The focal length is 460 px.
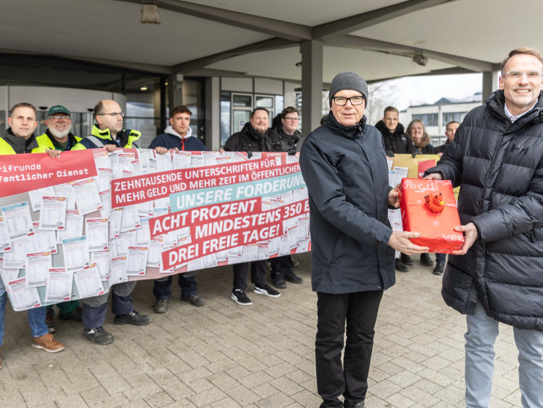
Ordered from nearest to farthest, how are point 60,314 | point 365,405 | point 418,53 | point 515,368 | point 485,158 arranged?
point 485,158 < point 365,405 < point 515,368 < point 60,314 < point 418,53

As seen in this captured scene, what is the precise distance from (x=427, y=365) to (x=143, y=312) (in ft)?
9.60

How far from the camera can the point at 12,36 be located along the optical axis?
40.8 ft

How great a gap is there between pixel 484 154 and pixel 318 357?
1.57 m

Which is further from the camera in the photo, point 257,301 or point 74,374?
point 257,301

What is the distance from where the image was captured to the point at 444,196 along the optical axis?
2.56 m

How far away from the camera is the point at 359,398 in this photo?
2.97 meters

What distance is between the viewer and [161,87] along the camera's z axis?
19203mm

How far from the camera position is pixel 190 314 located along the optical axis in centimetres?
489

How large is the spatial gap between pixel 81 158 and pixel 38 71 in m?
13.9

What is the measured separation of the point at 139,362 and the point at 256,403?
1173 millimetres

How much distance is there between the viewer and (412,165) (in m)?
6.43

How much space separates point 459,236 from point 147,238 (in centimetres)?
312

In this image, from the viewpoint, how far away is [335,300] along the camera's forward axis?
9.16 feet

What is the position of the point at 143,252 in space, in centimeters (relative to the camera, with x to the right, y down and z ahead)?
(-127, 49, 453)

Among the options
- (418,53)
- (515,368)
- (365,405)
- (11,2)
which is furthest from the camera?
(418,53)

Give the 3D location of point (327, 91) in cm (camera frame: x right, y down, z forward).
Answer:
(322, -650, 2638)

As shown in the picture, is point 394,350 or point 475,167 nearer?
point 475,167

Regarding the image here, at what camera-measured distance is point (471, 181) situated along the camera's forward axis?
2.60 m

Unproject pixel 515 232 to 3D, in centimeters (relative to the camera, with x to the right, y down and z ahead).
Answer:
(127, 15, 236)

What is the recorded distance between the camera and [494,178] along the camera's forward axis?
249 cm

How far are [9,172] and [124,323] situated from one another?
183 centimetres

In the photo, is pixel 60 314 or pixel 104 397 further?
pixel 60 314
